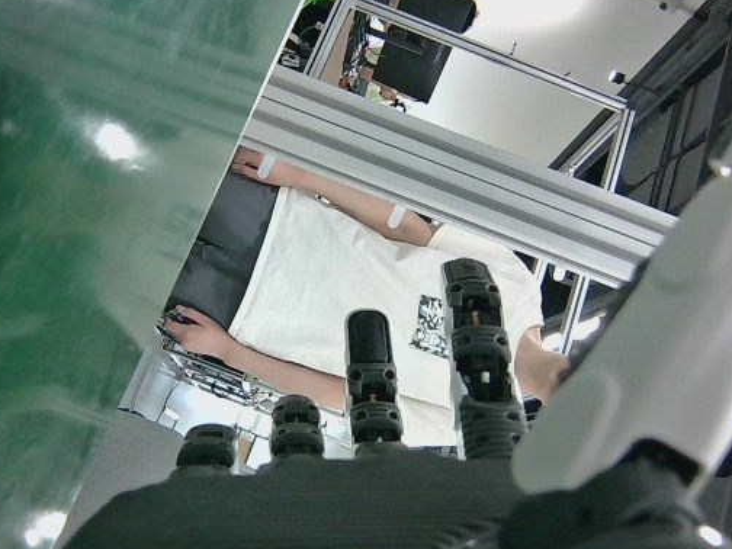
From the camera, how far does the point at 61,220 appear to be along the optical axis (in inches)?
5.49

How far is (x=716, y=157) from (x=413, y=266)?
1.225m

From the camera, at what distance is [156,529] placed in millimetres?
96

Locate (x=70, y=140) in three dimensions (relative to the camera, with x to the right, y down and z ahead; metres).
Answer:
(-0.058, -0.027, 0.130)

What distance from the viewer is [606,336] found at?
0.083 metres

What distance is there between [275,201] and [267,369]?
1.087 feet

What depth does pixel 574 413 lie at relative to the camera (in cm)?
8.0

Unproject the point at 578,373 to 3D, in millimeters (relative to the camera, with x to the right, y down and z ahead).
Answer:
(26, 12, 83)

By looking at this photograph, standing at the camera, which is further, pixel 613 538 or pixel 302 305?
pixel 302 305

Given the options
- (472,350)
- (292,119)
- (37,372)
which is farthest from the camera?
(292,119)

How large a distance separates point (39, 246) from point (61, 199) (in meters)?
0.011

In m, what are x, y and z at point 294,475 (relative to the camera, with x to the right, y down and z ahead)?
(-0.012, 0.032, 0.107)

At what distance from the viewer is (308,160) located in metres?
0.495

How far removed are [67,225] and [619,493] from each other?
12.0 centimetres

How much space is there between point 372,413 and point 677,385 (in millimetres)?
158

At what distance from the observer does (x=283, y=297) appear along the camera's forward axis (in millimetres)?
1272

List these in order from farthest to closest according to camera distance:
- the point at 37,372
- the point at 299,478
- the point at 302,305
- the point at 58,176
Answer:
1. the point at 302,305
2. the point at 37,372
3. the point at 58,176
4. the point at 299,478

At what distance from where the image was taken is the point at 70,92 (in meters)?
0.123

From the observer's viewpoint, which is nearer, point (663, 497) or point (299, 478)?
point (663, 497)

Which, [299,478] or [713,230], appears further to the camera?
[299,478]

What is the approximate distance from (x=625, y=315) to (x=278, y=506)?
0.055 meters

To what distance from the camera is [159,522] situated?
0.097 m

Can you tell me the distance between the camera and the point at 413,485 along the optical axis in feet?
0.337
